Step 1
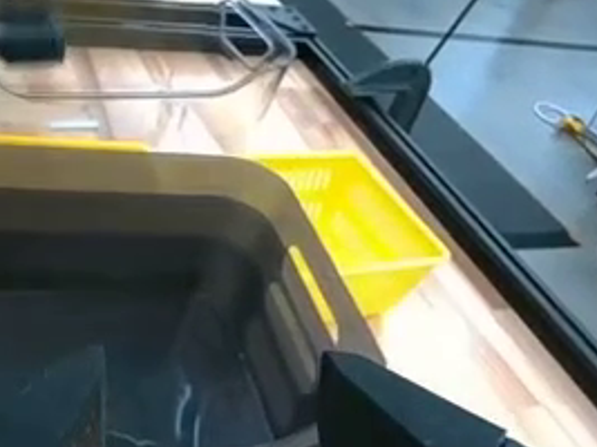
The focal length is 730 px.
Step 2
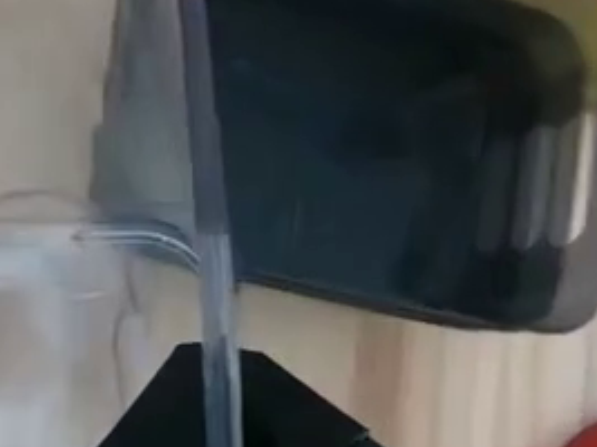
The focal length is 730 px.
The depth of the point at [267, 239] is 14.9 inches.
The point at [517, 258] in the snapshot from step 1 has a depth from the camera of 22.0 inches.
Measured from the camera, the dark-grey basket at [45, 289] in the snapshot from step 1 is 13.2 inches away.
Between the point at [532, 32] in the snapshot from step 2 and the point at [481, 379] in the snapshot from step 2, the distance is 7.4 inches.
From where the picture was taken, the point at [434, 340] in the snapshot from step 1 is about 18.9 inches away.
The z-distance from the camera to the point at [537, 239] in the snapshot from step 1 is 91.3 inches.
